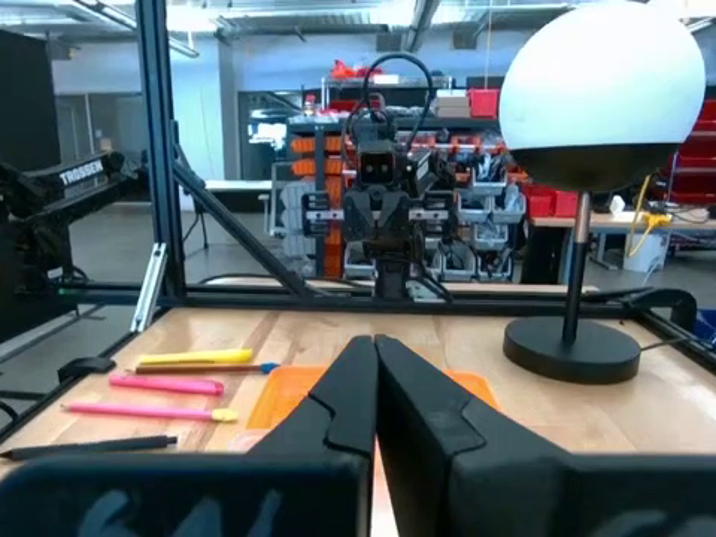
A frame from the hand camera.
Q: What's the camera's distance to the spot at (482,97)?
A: 87.9 inches
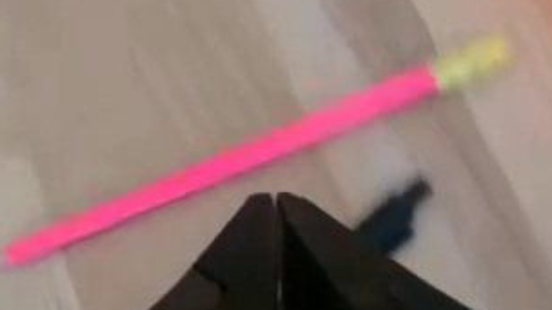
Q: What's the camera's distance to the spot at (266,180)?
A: 7.2 inches
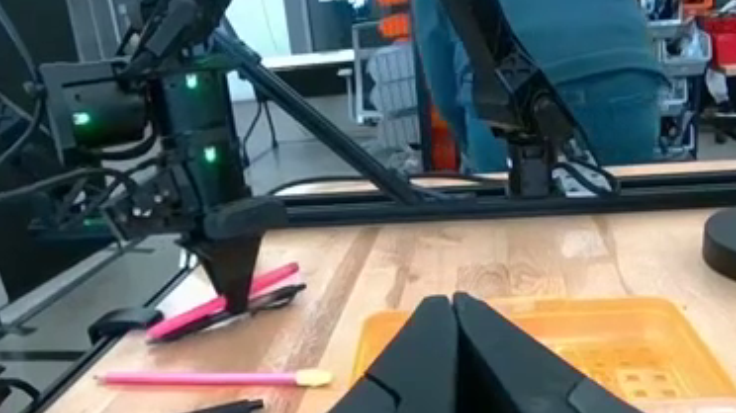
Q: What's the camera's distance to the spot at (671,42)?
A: 81.1 inches
